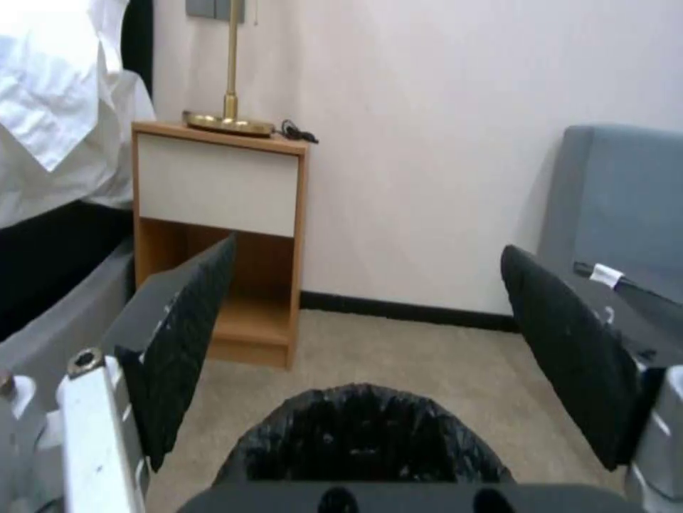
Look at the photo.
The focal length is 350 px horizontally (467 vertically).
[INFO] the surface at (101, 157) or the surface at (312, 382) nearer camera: the surface at (101, 157)
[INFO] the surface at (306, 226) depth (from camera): 1186 millimeters
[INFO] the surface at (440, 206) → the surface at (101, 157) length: 960 millimeters
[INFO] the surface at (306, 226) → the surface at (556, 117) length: 873 millimeters
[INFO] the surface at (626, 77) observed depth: 1126 millimeters
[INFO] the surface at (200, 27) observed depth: 1063 millimeters
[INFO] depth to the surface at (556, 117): 1151 millimeters
